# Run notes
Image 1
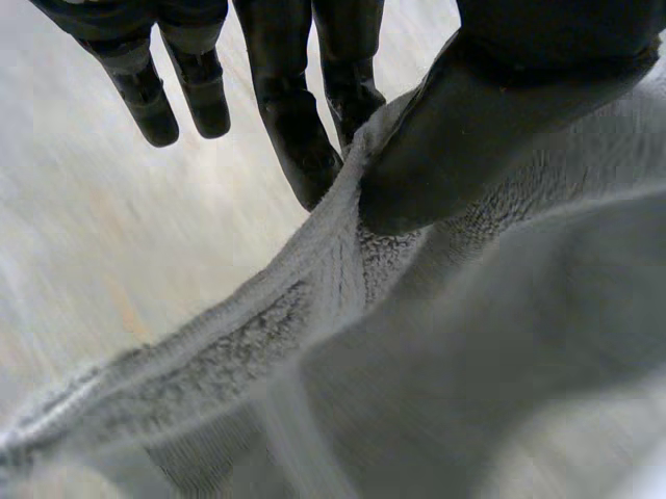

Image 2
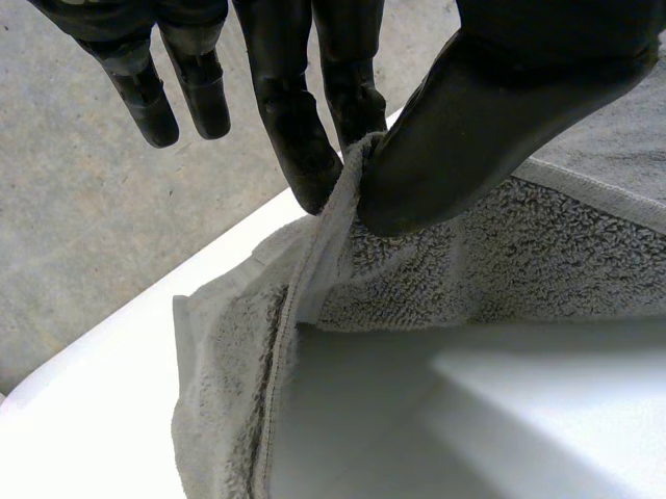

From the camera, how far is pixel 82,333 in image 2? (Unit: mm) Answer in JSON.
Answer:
{"value_mm": 614}
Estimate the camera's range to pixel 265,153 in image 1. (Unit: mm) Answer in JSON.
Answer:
{"value_mm": 671}
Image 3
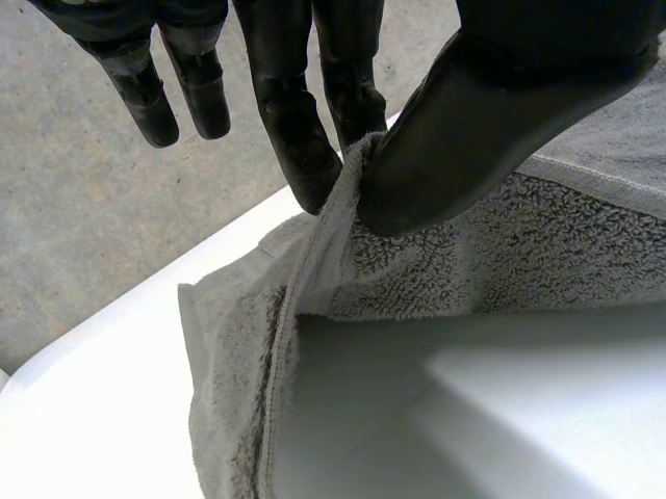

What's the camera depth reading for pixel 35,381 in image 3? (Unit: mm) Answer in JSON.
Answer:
{"value_mm": 495}
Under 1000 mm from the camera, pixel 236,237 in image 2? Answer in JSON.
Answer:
{"value": true}
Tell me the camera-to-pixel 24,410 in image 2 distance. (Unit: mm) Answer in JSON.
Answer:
{"value_mm": 471}
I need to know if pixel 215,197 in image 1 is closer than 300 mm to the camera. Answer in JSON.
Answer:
{"value": false}
